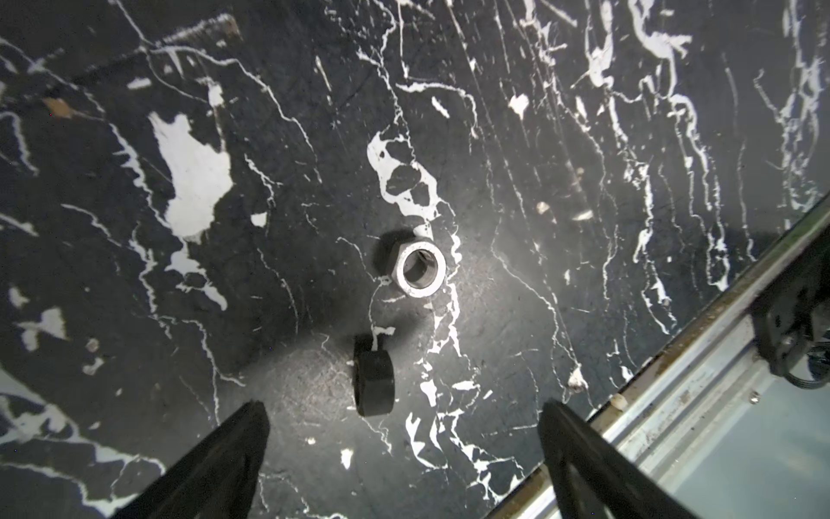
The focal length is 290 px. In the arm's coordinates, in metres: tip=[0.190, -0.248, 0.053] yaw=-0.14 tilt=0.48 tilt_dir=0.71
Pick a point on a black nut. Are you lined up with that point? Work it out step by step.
Black nut: at (372, 386)
Where the gripper would land: (388, 382)
Offset right in the image ≈ -0.006 m
Offset up in the image ≈ -0.001 m
Image right, in the arm's axes = (cos(yaw), sin(yaw)) = (cos(-0.14), sin(-0.14)) = (0.990, -0.140)
Image up, in the arm's axes = (-sin(yaw), cos(yaw)) = (0.140, 0.990)
Move = offset right × image right + offset up × image up = -0.006 × (0.990, -0.140) + (-0.001) × (0.140, 0.990) = (-0.006, 0.000) m
Goal = tip + move = (0.190, -0.248) + (-0.006, 0.000) = (0.184, -0.248) m
Distance to move = √((-0.006)² + 0.000²) = 0.006 m
Lined up (within 0.02 m)? 0.006 < 0.02, so yes
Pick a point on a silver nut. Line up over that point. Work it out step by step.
Silver nut: at (419, 270)
Where the gripper would land: (388, 382)
Offset right in the image ≈ 0.021 m
Offset up in the image ≈ 0.038 m
Image right, in the arm's axes = (cos(yaw), sin(yaw)) = (cos(-0.14), sin(-0.14)) = (0.990, -0.140)
Image up, in the arm's axes = (-sin(yaw), cos(yaw)) = (0.140, 0.990)
Move = offset right × image right + offset up × image up = 0.021 × (0.990, -0.140) + 0.038 × (0.140, 0.990) = (0.026, 0.035) m
Goal = tip + move = (0.190, -0.248) + (0.026, 0.035) = (0.216, -0.213) m
Distance to move = √(0.026² + 0.035²) = 0.044 m
Already lined up (within 0.02 m)? 0.044 ≥ 0.02, so no
